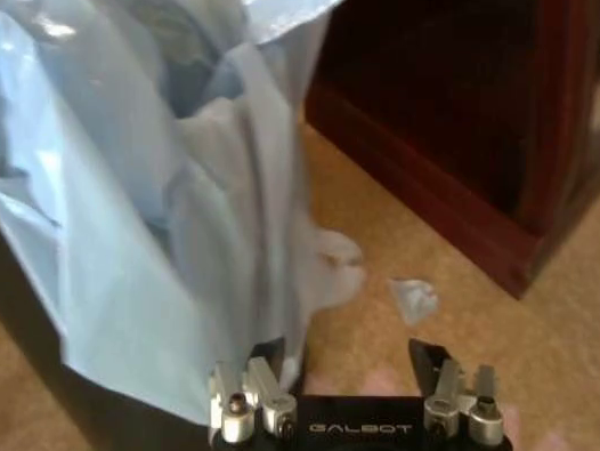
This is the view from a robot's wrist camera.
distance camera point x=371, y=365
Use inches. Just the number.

15.9

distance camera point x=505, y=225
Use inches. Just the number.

16.7

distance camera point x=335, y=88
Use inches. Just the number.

24.7

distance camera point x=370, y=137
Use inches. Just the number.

22.7

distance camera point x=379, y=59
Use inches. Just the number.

26.9

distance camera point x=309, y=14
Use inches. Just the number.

9.3

